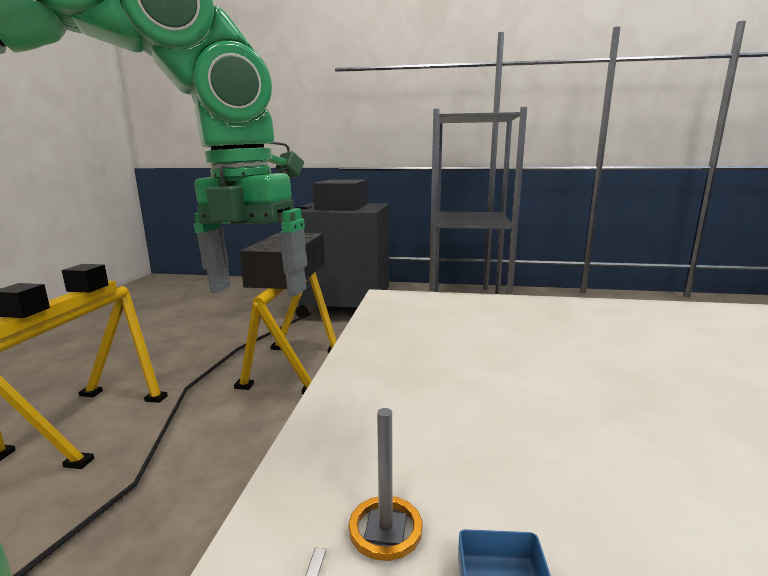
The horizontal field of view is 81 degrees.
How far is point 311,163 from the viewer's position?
15.905 feet

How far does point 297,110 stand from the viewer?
185.37 inches

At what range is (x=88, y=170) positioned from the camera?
14.782 ft

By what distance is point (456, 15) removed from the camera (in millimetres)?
4234

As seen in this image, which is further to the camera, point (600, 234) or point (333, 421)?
point (600, 234)

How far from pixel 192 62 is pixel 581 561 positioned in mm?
794

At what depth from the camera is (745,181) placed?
4244 millimetres

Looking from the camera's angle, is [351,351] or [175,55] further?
[351,351]

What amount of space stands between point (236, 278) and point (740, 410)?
495.8cm

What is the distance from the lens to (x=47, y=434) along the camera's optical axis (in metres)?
2.027

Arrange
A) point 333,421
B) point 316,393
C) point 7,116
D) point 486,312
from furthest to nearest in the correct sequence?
1. point 7,116
2. point 486,312
3. point 316,393
4. point 333,421

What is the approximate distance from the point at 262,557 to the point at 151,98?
5460mm

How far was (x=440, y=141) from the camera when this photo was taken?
402.0 centimetres

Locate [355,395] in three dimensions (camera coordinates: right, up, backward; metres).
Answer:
(-0.069, -0.261, -1.086)

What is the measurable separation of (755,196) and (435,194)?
3299 mm

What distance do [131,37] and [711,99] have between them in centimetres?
515.7

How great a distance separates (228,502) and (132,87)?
4.805m

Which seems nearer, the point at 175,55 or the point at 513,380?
the point at 175,55

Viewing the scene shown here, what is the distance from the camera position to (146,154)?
200.90 inches

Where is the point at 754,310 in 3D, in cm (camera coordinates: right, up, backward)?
(135.1, -8.2, -163.2)

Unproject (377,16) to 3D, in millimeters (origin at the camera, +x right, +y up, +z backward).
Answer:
(-63, 2631, -4338)

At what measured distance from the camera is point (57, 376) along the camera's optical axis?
9.766 ft

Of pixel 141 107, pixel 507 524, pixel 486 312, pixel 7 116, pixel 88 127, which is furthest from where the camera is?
pixel 141 107
